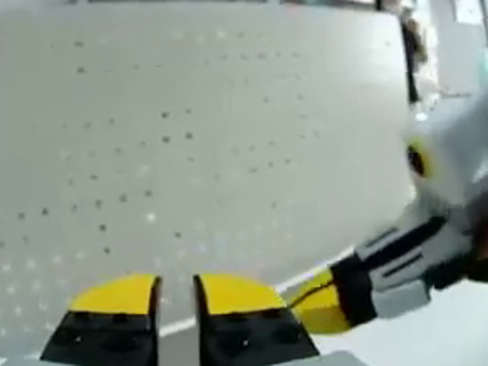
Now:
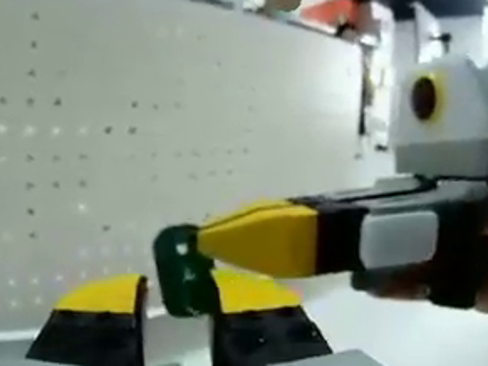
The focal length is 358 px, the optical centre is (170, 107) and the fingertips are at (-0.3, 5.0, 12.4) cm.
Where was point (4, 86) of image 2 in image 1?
[58, 114]
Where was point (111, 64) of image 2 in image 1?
[158, 76]
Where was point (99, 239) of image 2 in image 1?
[172, 245]
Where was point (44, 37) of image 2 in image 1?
[90, 62]
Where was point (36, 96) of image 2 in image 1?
[90, 118]
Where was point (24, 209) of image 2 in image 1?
[95, 226]
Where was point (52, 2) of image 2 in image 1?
[92, 27]
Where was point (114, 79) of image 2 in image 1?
[163, 90]
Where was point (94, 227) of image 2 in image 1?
[166, 234]
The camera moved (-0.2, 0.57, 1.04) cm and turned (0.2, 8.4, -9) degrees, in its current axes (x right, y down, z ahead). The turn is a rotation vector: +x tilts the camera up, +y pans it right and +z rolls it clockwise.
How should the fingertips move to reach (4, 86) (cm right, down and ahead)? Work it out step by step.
Same point in image 1: (58, 114)
Lens distortion: too large to triangulate
Depth by eye ≈ 29.2 cm
Right of the camera ≈ -14.8 cm
Down from the camera ≈ -1.8 cm
Offset = (right, down, depth) - fingertips = (-14.8, -1.8, 29.2) - (-0.3, 5.0, 12.4) = (-14.5, -6.8, 16.8) cm
Between the fingers? no
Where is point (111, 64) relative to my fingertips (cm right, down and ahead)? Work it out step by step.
Same point in image 1: (158, 76)
Lens distortion: small
Corrected for the turn = (158, 76) rotated by (-0.2, -8.4, 9) degrees = (110, 71)
Parallax in y = 71 - 64 = 7 px, too small to triangulate
Depth by eye ≈ 34.1 cm
Right of the camera ≈ -5.8 cm
Down from the camera ≈ -4.1 cm
Offset = (right, down, depth) - fingertips = (-5.8, -4.1, 34.1) - (-0.3, 5.0, 12.4) = (-5.5, -9.1, 21.7) cm
Between the fingers? no
